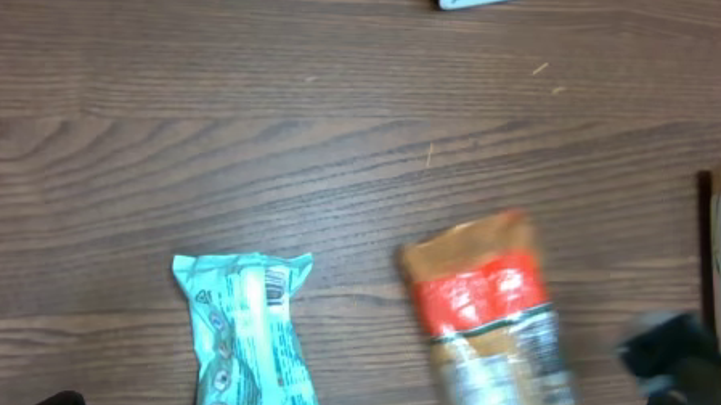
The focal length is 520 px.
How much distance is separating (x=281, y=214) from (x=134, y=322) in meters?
0.116

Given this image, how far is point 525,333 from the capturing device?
0.352 meters

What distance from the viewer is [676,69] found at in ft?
1.568

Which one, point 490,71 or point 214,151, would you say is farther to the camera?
point 490,71

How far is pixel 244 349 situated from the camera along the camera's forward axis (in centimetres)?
30.3

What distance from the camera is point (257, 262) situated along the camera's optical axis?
32.3cm

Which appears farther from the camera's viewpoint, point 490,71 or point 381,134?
point 490,71

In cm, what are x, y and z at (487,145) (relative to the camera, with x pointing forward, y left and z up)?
(41.0, -9.8, 4.4)

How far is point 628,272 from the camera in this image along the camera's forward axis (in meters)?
0.422

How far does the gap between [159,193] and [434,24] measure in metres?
0.243

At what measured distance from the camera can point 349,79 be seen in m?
0.389

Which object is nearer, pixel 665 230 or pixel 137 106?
pixel 137 106

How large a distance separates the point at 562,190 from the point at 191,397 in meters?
0.315

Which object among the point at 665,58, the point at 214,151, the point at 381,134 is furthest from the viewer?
the point at 665,58

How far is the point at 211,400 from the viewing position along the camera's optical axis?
0.301m

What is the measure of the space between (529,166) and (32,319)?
1.185 feet

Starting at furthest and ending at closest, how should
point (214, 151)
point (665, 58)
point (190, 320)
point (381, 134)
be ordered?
point (665, 58)
point (381, 134)
point (214, 151)
point (190, 320)

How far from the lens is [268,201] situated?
35.5 cm

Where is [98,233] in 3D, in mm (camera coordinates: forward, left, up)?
(323, 164, -20)

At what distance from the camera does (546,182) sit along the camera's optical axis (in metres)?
0.418

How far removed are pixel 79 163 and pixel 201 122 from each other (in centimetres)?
8.0

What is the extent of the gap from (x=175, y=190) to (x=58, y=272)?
3.38 inches

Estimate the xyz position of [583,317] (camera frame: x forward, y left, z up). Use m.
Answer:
(0.403, -0.175, -0.090)
